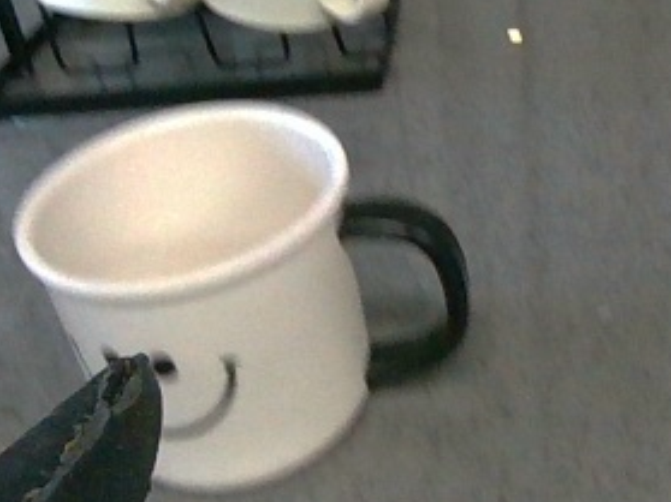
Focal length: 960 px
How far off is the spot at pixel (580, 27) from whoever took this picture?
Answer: 20.5 in.
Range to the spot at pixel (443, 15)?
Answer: 22.3 in.
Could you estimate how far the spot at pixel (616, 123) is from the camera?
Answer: 17.1 in.
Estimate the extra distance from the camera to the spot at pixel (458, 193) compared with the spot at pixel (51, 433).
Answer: 12.7 in.
